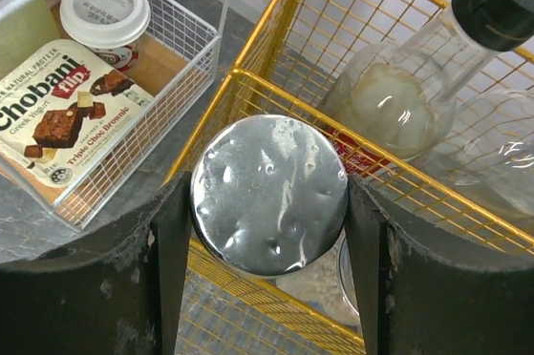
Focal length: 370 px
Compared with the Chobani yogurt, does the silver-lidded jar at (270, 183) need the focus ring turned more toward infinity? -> no
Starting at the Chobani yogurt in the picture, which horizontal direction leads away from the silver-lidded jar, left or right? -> left
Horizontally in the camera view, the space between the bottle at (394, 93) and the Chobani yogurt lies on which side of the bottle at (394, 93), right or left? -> left
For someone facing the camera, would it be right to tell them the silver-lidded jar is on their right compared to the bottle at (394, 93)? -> yes
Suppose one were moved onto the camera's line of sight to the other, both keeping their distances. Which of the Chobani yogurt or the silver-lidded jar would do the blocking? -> the silver-lidded jar
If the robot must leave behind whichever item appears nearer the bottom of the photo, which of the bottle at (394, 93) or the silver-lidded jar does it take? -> the bottle
